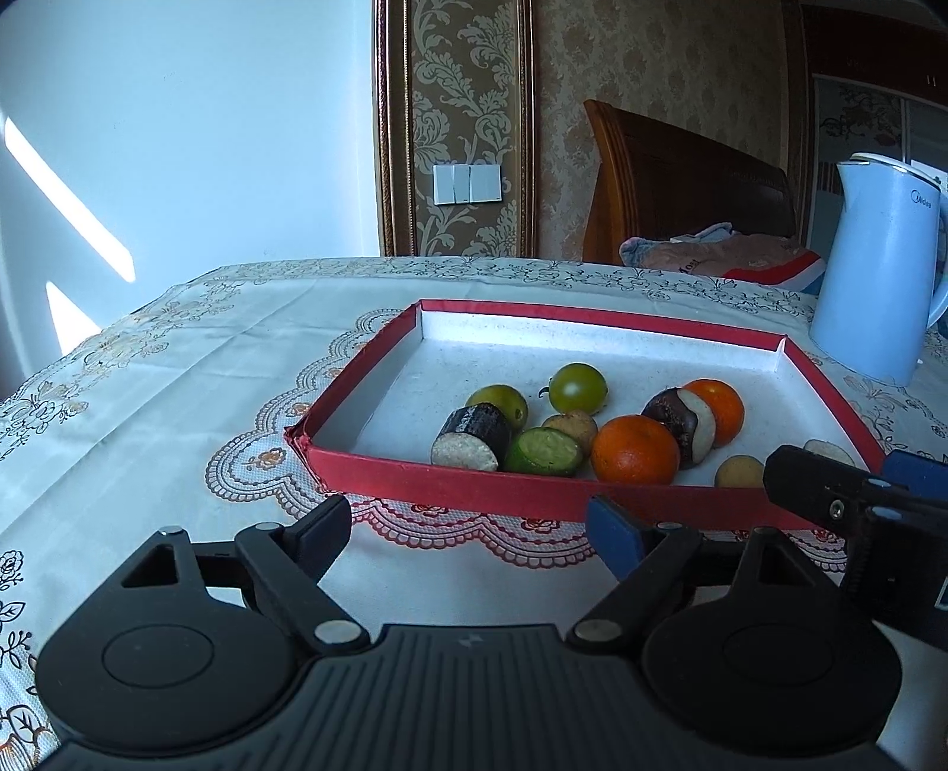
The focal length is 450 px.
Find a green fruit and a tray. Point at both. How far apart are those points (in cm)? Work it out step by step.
Green fruit: at (508, 400), depth ~ 23.3 cm
Tray: at (367, 435), depth ~ 25.4 cm
Gap in the image plane ~ 8.3 cm
Depth gap = 25.4 - 23.3 = 2.1 cm
Distance = sqrt(gap in the image plane**2 + depth gap**2) = sqrt(8.3**2 + 2.1**2) = 8.6 cm
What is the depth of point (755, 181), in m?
1.578
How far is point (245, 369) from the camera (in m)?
0.331
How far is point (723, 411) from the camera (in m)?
0.221
